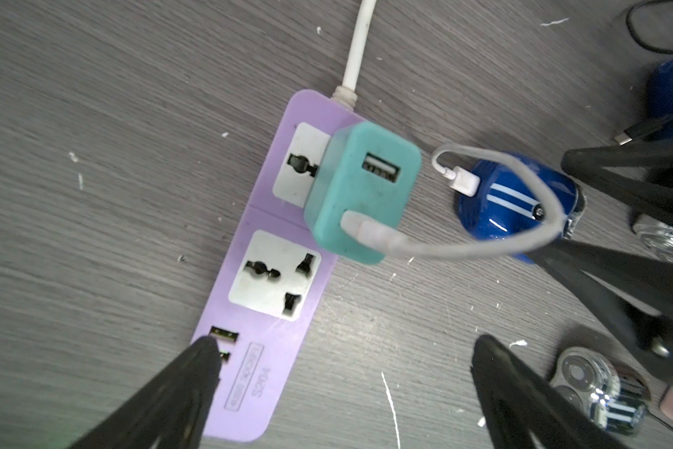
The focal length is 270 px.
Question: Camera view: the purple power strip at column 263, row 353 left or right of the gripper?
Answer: left

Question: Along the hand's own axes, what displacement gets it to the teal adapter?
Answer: 0.010 metres to the right, then 0.057 metres up, then 0.021 metres forward

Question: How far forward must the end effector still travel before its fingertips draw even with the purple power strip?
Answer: 0.020 metres

